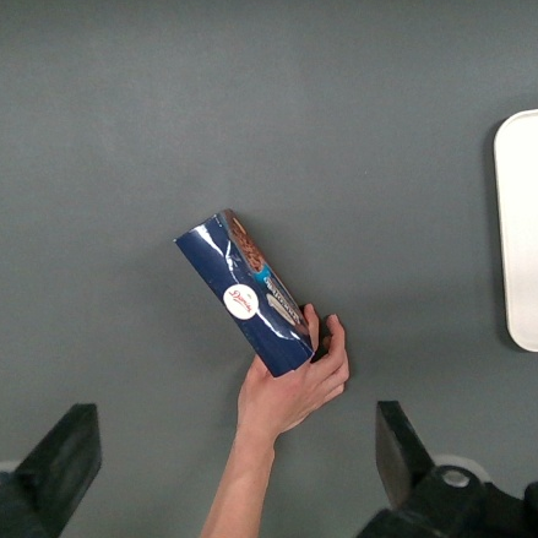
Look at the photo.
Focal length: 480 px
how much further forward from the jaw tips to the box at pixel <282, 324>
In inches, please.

About 8.8 inches.

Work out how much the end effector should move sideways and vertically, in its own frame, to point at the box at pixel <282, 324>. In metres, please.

Right: 0.025 metres / down: 0.046 metres.

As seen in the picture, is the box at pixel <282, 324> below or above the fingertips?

Above.

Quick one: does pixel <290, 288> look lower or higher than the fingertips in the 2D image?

Higher.

